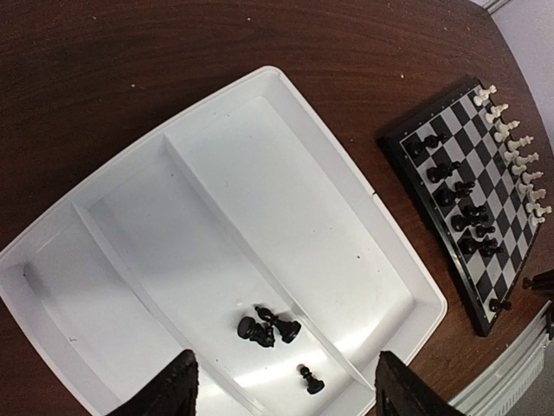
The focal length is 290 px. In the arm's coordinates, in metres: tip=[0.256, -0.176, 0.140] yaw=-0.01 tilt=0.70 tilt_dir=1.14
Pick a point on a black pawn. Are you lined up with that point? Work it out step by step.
Black pawn: at (316, 385)
Spot straight below the gripper: (234, 317)
Error right in the image ≈ 0.066 m
Error up in the image ≈ -0.058 m
Image right, in the arm's axes = (cos(yaw), sin(yaw)) = (cos(-0.01), sin(-0.01)) = (1.000, -0.010)
Image up, in the arm's axes = (-sin(yaw), cos(yaw)) = (0.010, 1.000)
Move = error right · image right + error up · image up = 0.066 · (1.000, -0.010) + (-0.058) · (0.010, 1.000) = (0.065, -0.059) m
Goal = tip + move = (0.256, -0.176) + (0.065, -0.059) = (0.321, -0.235) m
Length of the move = √(0.065² + (-0.059)²) = 0.088 m
Lined up (within 0.02 m)? 0.088 ≥ 0.02, so no
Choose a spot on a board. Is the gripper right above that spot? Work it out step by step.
Board: at (483, 279)
Spot straight below the gripper: (234, 317)
Error right in the image ≈ 0.293 m
Error up in the image ≈ 0.020 m
Image right, in the arm's axes = (cos(yaw), sin(yaw)) = (cos(-0.01), sin(-0.01)) = (1.000, -0.010)
Image up, in the arm's axes = (-sin(yaw), cos(yaw)) = (0.010, 1.000)
Move = error right · image right + error up · image up = 0.293 · (1.000, -0.010) + 0.020 · (0.010, 1.000) = (0.293, 0.017) m
Goal = tip + move = (0.256, -0.176) + (0.293, 0.017) = (0.549, -0.159) m
Length of the move = √(0.293² + 0.017²) = 0.293 m
Lined up (within 0.02 m)? 0.293 ≥ 0.02, so no
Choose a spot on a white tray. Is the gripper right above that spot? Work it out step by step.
White tray: at (237, 208)
Spot straight below the gripper: (234, 317)
Error right in the image ≈ 0.001 m
Error up in the image ≈ 0.085 m
Image right, in the arm's axes = (cos(yaw), sin(yaw)) = (cos(-0.01), sin(-0.01)) = (1.000, -0.010)
Image up, in the arm's axes = (-sin(yaw), cos(yaw)) = (0.010, 1.000)
Move = error right · image right + error up · image up = 0.001 · (1.000, -0.010) + 0.085 · (0.010, 1.000) = (0.002, 0.085) m
Goal = tip + move = (0.256, -0.176) + (0.002, 0.085) = (0.258, -0.091) m
Length of the move = √(0.002² + 0.085²) = 0.085 m
Lined up (within 0.02 m)? 0.085 ≥ 0.02, so no
